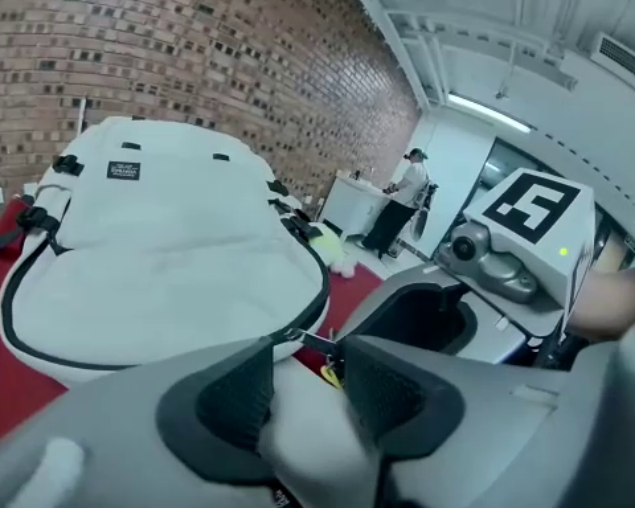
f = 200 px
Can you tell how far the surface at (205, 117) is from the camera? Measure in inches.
Roughly 39.0 inches from the viewpoint.
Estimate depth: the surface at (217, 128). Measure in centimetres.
The depth is 109.5 centimetres.
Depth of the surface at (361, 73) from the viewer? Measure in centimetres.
Looks like 158.5 centimetres.
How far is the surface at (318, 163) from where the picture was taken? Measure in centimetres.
The camera is 198.6 centimetres from the surface at (318, 163).
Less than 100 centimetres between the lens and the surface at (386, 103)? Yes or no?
No
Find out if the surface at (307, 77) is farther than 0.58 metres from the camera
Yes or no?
Yes
